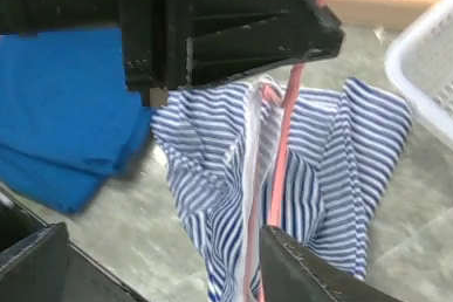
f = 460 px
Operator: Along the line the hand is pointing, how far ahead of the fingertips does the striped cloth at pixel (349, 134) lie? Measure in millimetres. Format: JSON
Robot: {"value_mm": 286}
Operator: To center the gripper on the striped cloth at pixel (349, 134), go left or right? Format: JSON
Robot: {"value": "right"}
